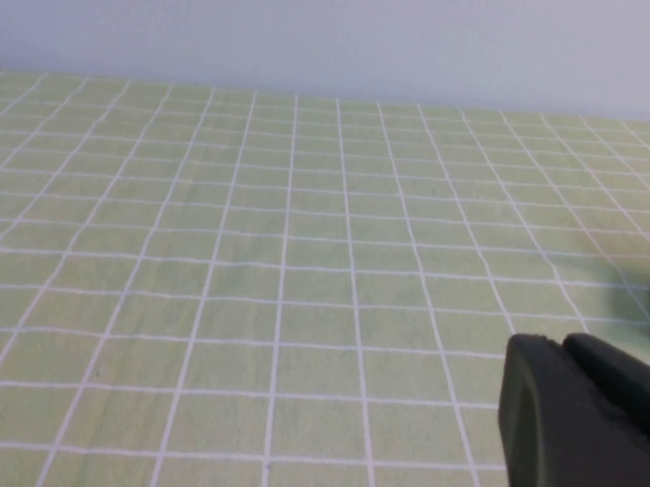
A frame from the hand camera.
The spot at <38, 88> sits 74.5 centimetres from the camera.
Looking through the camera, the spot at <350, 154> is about 63.4 centimetres away.
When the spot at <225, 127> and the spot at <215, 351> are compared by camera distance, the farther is the spot at <225, 127>.
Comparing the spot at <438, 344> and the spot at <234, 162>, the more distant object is the spot at <234, 162>.
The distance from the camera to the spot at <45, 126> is 65.2 centimetres.
